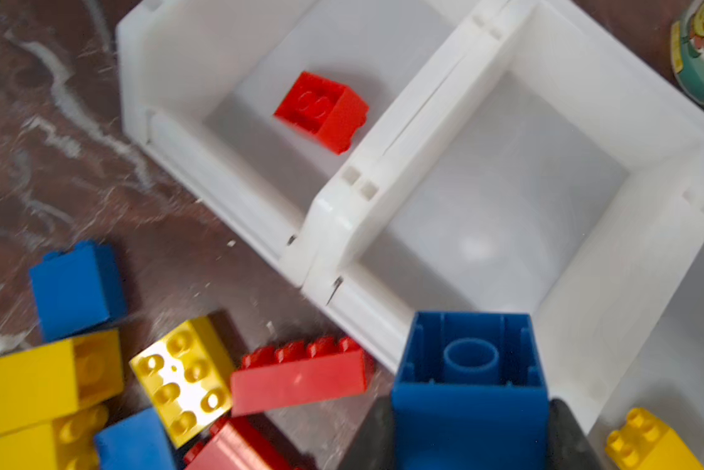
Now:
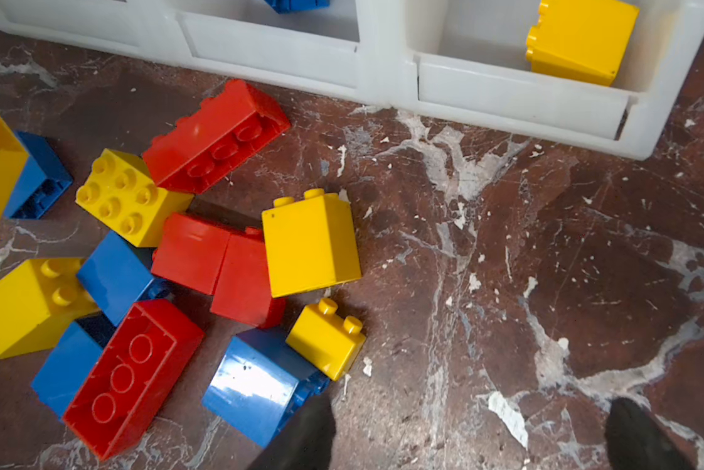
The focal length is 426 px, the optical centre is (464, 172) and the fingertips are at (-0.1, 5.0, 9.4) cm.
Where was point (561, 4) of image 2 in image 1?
[668, 452]
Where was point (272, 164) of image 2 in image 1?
[339, 405]
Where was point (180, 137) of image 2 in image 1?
[278, 377]
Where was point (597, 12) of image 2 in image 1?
out of view
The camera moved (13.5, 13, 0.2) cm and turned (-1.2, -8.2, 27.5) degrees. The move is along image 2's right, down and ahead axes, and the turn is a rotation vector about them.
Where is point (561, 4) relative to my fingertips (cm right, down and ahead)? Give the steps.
Same point in image 1: (668, 452)
Lens distortion: small, but non-square pixels can throw off triangulation
Estimated depth ~ 19.3 cm
Right of the camera ~ 4.4 cm
Down from the camera ~ -7.1 cm
From the fingertips = (right, down, depth) - fingertips = (4.4, -7.1, 19.3) - (-0.1, 5.0, 9.4) = (4.5, -12.1, 9.9) cm
Between the fingers? no
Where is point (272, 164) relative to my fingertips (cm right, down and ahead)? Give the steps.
Same point in image 1: (339, 405)
Lens distortion: small
Corrected for the turn = (339, 405) rotated by (1.2, 8.2, -27.5) degrees = (517, 407)
Parallax in x = 517 - 272 = 245 px
Pixels from centre = 517 - 464 = 53 px
Depth = (focal length * move right - pixels from centre * move ahead) / parallax = (426 * 13.5 - 53 * 0.2) / 245 = (5751 - 10.6) / 245 = 5740.4 / 245 = 23.4 cm
Right of the camera = (x - centre x) * depth / focal length = (272 - 464) * 23.4 / 426 = -10.5 cm
Down from the camera = (y - centre y) * depth / focal length = (164 - 172) * 23.4 / 426 = -0.4 cm
From the fingertips = (right, down, depth) - fingertips = (-10.5, -0.4, 23.4) - (-0.1, 5.0, 9.4) = (-10.4, -5.4, 14.0) cm
Between the fingers? no
